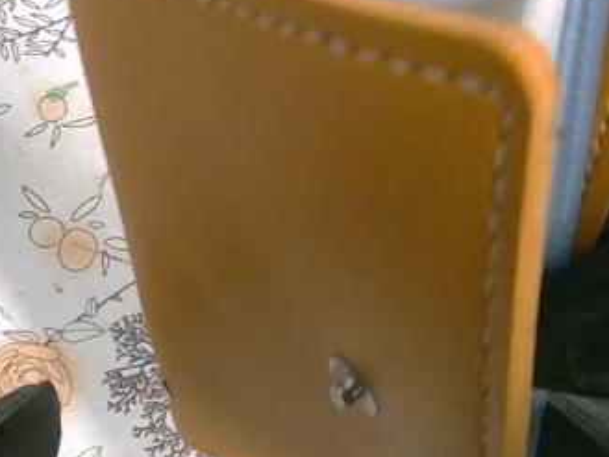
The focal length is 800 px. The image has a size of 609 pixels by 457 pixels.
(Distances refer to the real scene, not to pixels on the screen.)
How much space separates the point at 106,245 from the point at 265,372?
12.8 cm

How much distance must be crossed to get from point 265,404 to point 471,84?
0.08 meters

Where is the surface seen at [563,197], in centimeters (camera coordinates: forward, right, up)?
(10.2, 3.3, 0.4)

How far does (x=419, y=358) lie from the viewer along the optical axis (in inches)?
3.44

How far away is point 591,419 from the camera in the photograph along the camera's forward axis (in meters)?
0.12

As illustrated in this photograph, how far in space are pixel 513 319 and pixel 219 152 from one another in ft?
0.13

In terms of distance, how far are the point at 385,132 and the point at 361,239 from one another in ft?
0.05

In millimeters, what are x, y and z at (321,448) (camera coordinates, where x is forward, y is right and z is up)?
(122, 3, -35)

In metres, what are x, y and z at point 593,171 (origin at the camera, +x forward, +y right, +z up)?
(0.104, 0.037, 0.007)

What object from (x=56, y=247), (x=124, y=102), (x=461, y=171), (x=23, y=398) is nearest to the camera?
(x=461, y=171)

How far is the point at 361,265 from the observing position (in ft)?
0.28

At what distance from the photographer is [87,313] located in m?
0.23

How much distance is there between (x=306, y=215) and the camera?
0.293ft

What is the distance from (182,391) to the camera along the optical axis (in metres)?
0.15

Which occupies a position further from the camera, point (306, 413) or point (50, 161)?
point (50, 161)

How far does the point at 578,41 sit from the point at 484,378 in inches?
1.54

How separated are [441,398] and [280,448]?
0.182ft

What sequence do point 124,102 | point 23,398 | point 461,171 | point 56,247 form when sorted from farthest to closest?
1. point 56,247
2. point 23,398
3. point 124,102
4. point 461,171

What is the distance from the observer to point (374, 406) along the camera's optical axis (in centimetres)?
10.1

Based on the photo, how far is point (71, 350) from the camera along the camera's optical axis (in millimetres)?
229

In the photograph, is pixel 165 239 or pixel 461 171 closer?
pixel 461 171

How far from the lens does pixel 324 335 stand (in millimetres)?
101

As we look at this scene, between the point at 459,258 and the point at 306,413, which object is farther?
the point at 306,413
